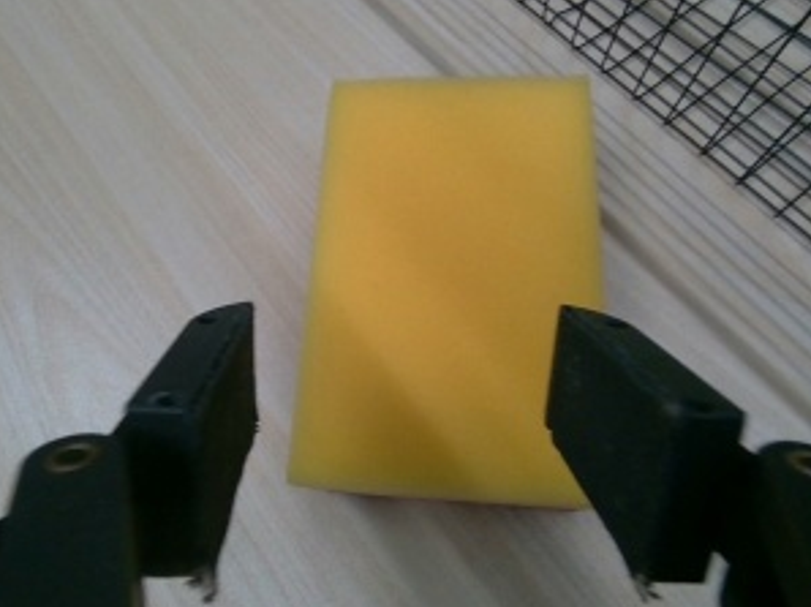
Length of the sponge near (x=455, y=273) (longest side) in centimeters? No need to be exact.
About 10 centimetres.
The sponge near (x=455, y=273) width in centimeters? No need to be exact.
About 7 centimetres.
